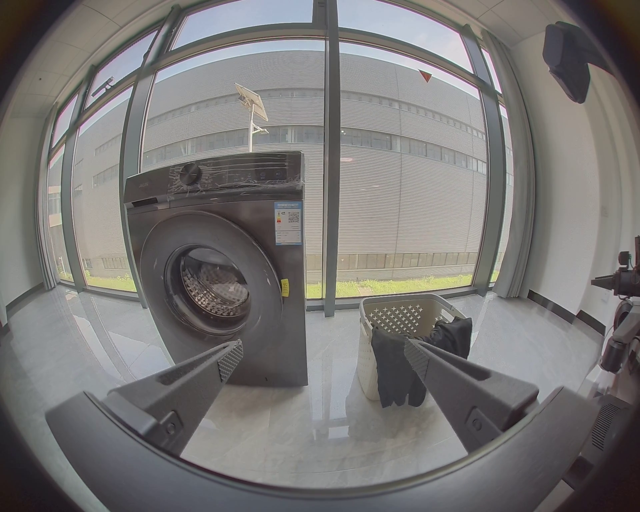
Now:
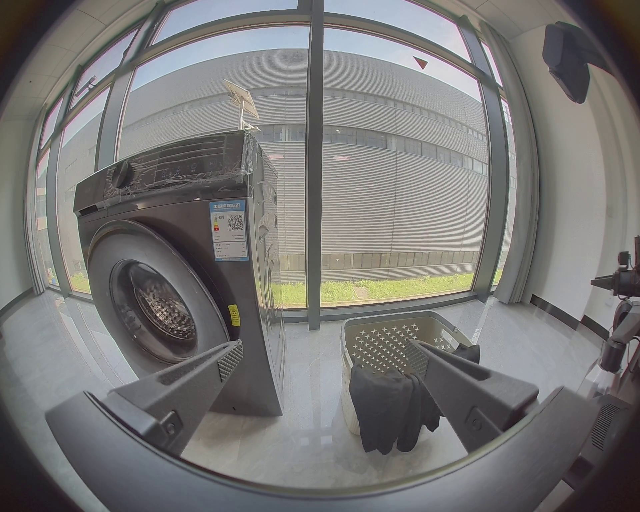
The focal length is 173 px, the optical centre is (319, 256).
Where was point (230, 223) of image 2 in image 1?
[290, 217]
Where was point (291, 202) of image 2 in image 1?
[311, 203]
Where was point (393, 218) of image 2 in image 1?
[399, 218]
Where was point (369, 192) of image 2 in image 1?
[378, 195]
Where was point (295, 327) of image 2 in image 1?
[311, 315]
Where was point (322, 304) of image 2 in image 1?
[337, 295]
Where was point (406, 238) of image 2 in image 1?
[411, 236]
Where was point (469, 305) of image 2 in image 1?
[469, 298]
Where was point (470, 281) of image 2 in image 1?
[471, 278]
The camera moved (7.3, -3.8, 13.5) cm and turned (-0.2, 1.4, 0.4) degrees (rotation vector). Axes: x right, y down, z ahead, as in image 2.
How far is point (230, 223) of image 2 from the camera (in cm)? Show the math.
Match in image 1: (290, 217)
Lens distortion: too large to triangulate
Depth ≈ 28.1 cm
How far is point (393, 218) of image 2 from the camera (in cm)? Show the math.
Match in image 1: (399, 218)
Lens distortion: small
With the camera's turn undone = (399, 218) rotated by (0.2, -1.4, -0.4) degrees = (394, 217)
Shift in x = 394 - 393 = 1 px, too small to triangulate
Depth ≈ 100.0 cm
